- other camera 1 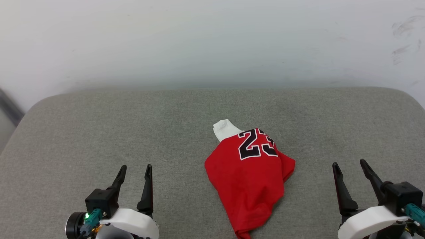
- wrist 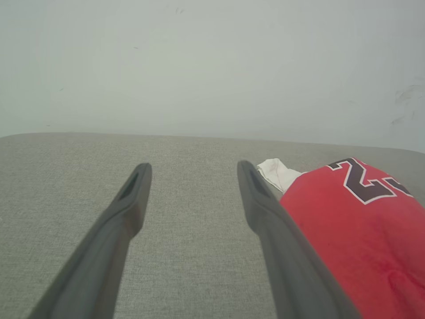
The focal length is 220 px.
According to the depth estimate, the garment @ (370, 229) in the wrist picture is 21 centimeters from the camera.
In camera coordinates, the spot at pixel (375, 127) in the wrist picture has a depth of 74 centimeters.
